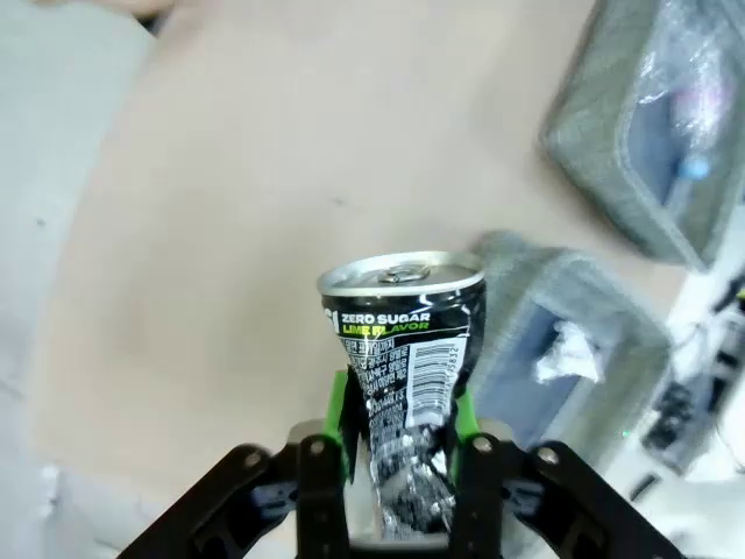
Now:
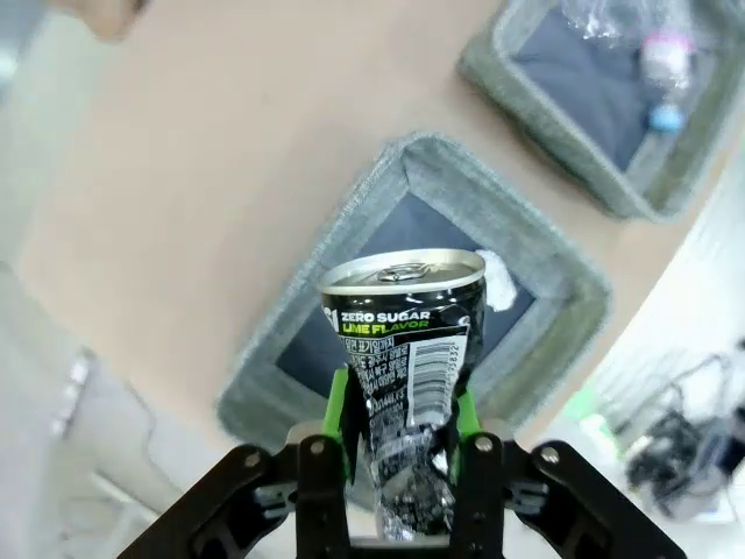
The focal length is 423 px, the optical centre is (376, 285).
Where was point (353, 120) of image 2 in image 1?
[442, 215]
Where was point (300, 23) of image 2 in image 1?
[370, 98]
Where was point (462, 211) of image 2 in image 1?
[547, 291]
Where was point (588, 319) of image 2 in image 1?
[651, 365]
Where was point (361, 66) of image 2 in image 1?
[445, 151]
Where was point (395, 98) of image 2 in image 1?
[481, 185]
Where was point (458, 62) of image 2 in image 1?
[535, 137]
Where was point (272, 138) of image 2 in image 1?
[356, 247]
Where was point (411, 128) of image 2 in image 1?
[500, 217]
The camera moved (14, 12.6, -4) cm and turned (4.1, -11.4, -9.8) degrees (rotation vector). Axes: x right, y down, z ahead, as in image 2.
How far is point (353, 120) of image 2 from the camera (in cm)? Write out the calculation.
Match in image 1: (442, 215)
Lens distortion: too large to triangulate
Estimated depth ~ 34.7 cm
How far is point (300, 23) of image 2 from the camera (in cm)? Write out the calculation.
Match in image 1: (370, 98)
Lens distortion: too large to triangulate
Estimated depth ~ 32.4 cm
